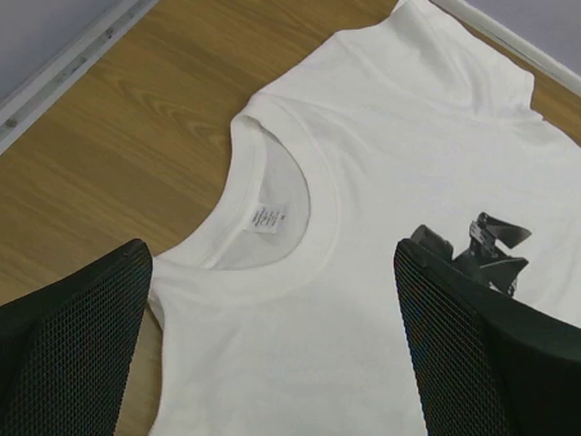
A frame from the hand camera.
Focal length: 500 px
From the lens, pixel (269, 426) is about 13.3 in away.
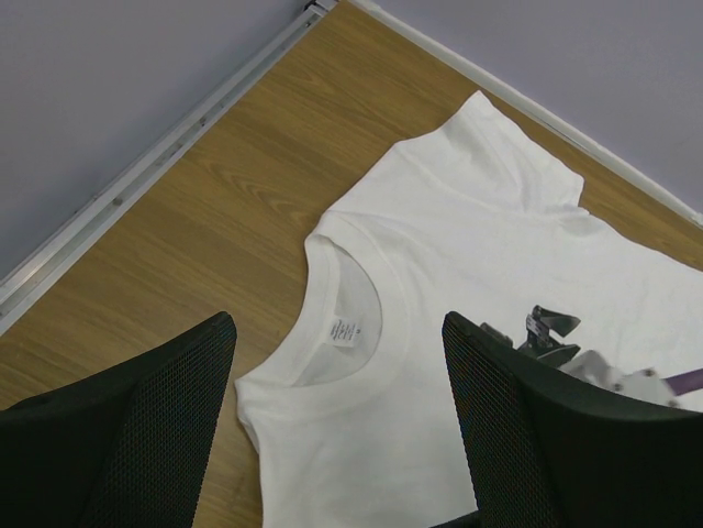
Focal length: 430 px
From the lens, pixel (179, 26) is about 14.7 in away.
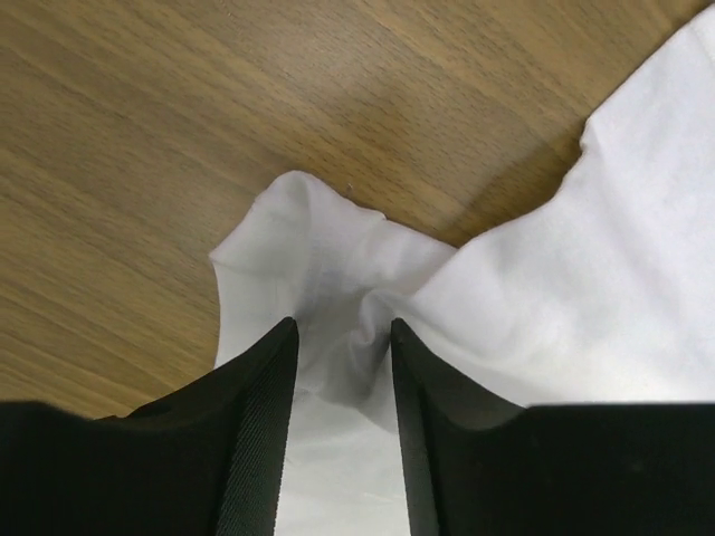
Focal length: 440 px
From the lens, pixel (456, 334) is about 6.2 in away.
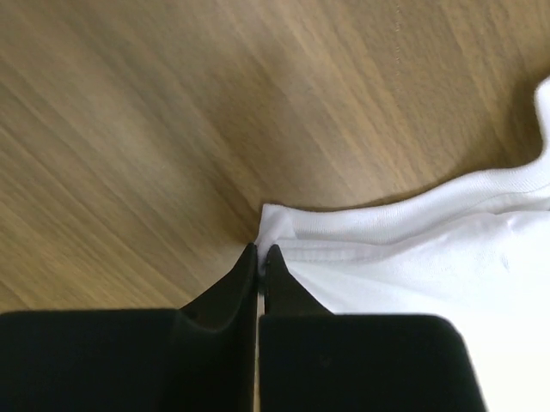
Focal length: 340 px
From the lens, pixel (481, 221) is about 6.2 in away.
